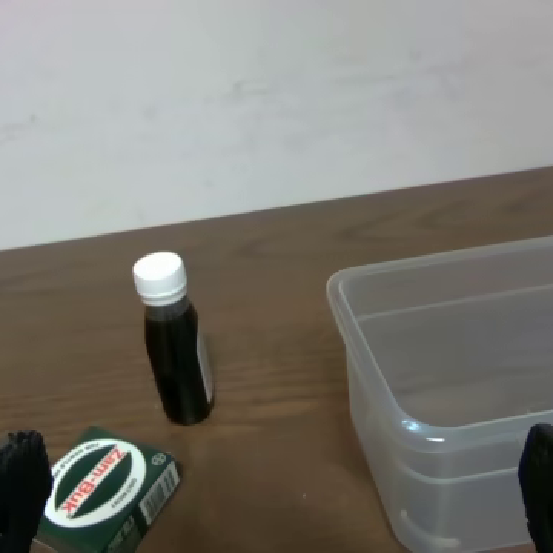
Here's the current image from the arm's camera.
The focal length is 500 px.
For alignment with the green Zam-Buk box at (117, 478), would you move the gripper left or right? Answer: Aligning the TCP with the green Zam-Buk box at (117, 478) requires a shift to the left.
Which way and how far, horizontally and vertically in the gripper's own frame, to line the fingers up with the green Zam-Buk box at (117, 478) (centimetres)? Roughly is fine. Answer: In the end effector's frame, pointing the fingers straight at the green Zam-Buk box at (117, 478) calls for a shift of 9 centimetres to the left and 15 centimetres down.
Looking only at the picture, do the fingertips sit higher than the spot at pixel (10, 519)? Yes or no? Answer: Yes.
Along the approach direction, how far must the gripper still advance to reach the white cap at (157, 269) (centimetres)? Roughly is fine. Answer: Looking down the gripper's axis, the fingertips are behind the white cap at (157, 269) by 20 centimetres.
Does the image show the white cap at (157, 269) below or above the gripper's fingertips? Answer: In the image, the white cap at (157, 269) is above the gripper's fingertips.
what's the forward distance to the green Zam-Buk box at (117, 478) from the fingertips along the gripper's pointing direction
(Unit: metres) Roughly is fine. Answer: Depth-wise, along the approach, the green Zam-Buk box at (117, 478) lies in front of the fingers by 0.13 metres.
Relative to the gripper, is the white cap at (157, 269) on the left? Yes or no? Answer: yes
